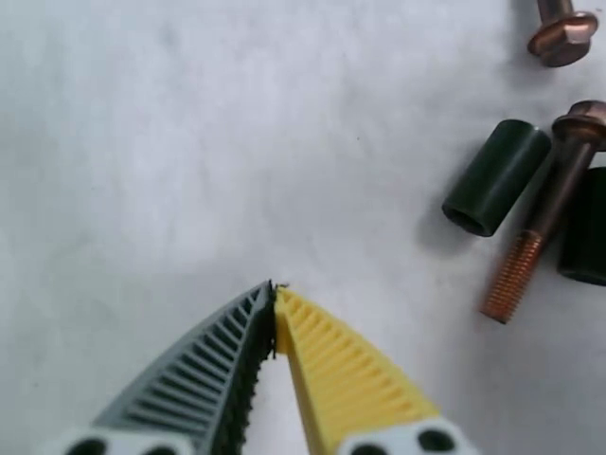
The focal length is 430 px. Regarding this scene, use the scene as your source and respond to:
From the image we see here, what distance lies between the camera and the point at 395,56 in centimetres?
15.4

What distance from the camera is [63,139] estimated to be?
154mm

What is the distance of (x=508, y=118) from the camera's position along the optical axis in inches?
5.87

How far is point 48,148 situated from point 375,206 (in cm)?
11.8

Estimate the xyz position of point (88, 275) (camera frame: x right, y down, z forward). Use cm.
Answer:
(-7.4, 1.6, 14.6)

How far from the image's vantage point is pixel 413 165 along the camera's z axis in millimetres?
148

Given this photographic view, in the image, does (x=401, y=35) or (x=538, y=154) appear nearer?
(x=538, y=154)

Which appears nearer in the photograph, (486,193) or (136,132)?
(486,193)

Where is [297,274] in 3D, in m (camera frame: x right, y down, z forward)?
(-0.002, 0.016, 0.144)

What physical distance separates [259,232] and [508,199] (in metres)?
0.080

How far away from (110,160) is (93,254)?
3.3 centimetres

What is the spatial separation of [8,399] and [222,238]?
87 millimetres

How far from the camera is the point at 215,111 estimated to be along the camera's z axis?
153 millimetres

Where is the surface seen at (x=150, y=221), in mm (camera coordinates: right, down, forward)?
(-53, -2, 148)

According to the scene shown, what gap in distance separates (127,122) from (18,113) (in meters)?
0.041

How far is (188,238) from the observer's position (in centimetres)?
14.7

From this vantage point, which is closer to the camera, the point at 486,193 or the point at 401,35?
the point at 486,193

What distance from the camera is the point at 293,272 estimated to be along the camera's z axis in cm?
14.4

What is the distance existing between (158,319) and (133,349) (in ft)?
0.041

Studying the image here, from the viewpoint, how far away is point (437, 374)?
13.8 centimetres

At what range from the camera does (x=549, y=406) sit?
135 millimetres
